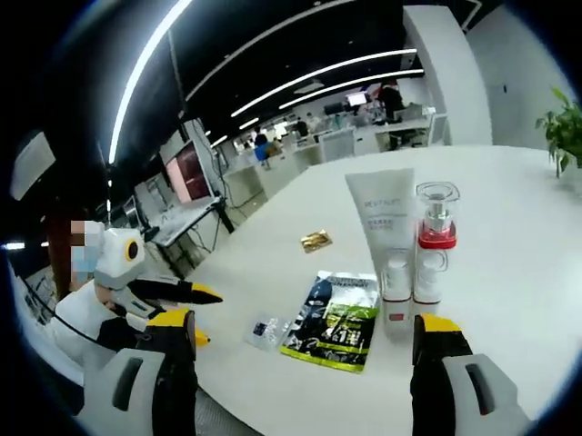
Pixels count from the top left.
estimated depth of the flat dark-green sachet located at x=333, y=320 ... 24 cm.
distant one of pixel x=263, y=109, the white upright tube located at x=382, y=238 ... Pixel x=263, y=109.
farthest of pixel x=412, y=77 and pixel x=247, y=285 ... Pixel x=412, y=77.
less depth (pixel x=316, y=145 vs pixel x=275, y=113) ... Pixel x=316, y=145.
lens-to-pixel x=449, y=243 distance ... 13 cm.
